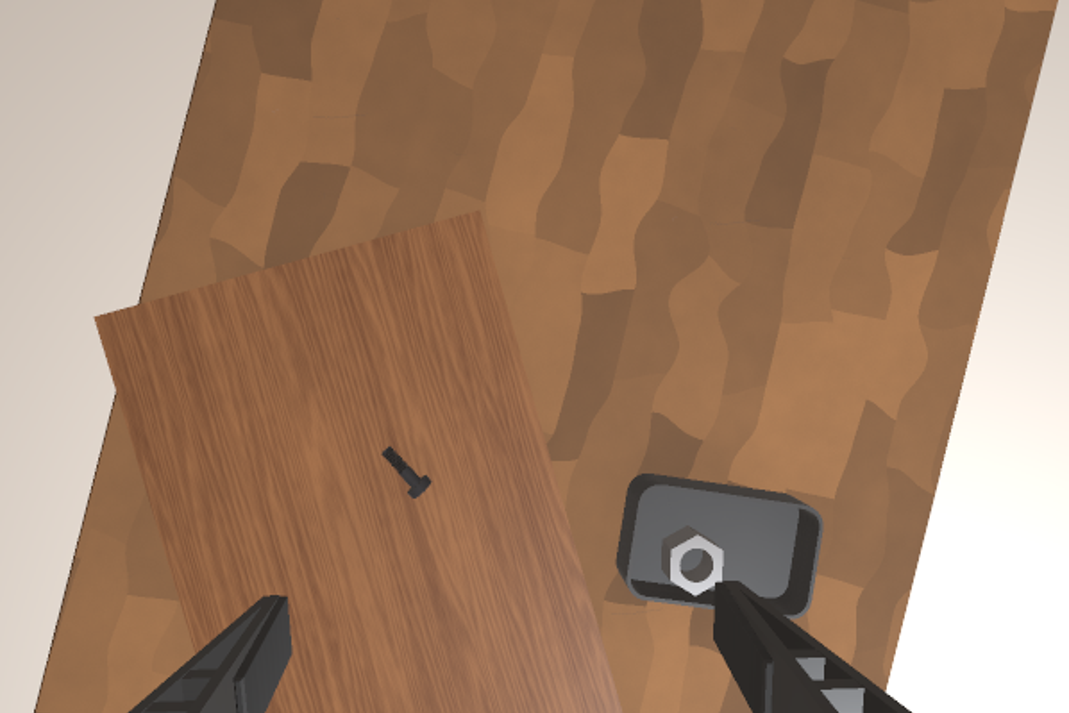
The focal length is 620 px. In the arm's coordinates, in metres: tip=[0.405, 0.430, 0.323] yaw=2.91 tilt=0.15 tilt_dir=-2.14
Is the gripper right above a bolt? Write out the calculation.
Bolt: at (406, 474)
Spot straight below the gripper: (472, 388)
Error right in the image ≈ -0.040 m
Error up in the image ≈ -0.047 m
Image right, in the arm's axes = (cos(yaw), sin(yaw)) = (cos(2.91), sin(2.91)) = (-0.973, 0.230)
Image up, in the arm's axes = (-sin(yaw), cos(yaw)) = (-0.230, -0.973)
Move = error right × image right + error up × image up = -0.040 × (-0.973, 0.230) + (-0.047) × (-0.230, -0.973) = (0.050, 0.037) m
Goal = tip + move = (0.405, 0.430) + (0.050, 0.037) = (0.455, 0.467) m
Length of the move = √(0.050² + 0.037²) = 0.062 m
Lined up (within 0.02 m)? 0.062 ≥ 0.02, so no
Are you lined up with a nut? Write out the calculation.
Nut: at (703, 570)
Spot straight below the gripper: (472, 388)
Error right in the image ≈ 0.139 m
Error up in the image ≈ -0.116 m
Image right, in the arm's axes = (cos(yaw), sin(yaw)) = (cos(2.91), sin(2.91)) = (-0.973, 0.230)
Image up, in the arm's axes = (-sin(yaw), cos(yaw)) = (-0.230, -0.973)
Move = error right × image right + error up × image up = 0.139 × (-0.973, 0.230) + (-0.116) × (-0.230, -0.973) = (-0.109, 0.145) m
Goal = tip + move = (0.405, 0.430) + (-0.109, 0.145) = (0.296, 0.575) m
Length of the move = √((-0.109)² + 0.145²) = 0.181 m
Lined up (within 0.02 m)? 0.181 ≥ 0.02, so no
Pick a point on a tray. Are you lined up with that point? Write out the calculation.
Tray: at (737, 528)
Spot straight below the gripper: (472, 388)
Error right in the image ≈ 0.165 m
Error up in the image ≈ -0.094 m
Image right, in the arm's axes = (cos(yaw), sin(yaw)) = (cos(2.91), sin(2.91)) = (-0.973, 0.230)
Image up, in the arm's axes = (-sin(yaw), cos(yaw)) = (-0.230, -0.973)
Move = error right × image right + error up × image up = 0.165 × (-0.973, 0.230) + (-0.094) × (-0.230, -0.973) = (-0.139, 0.129) m
Goal = tip + move = (0.405, 0.430) + (-0.139, 0.129) = (0.266, 0.559) m
Length of the move = √((-0.139)² + 0.129²) = 0.190 m
Lined up (within 0.02 m)? 0.190 ≥ 0.02, so no
